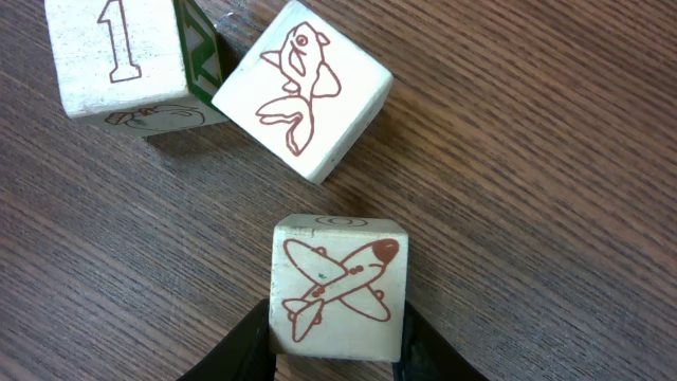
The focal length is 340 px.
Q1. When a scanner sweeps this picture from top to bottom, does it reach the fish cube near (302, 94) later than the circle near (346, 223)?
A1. no

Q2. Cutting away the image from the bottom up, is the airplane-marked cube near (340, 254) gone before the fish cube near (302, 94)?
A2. yes

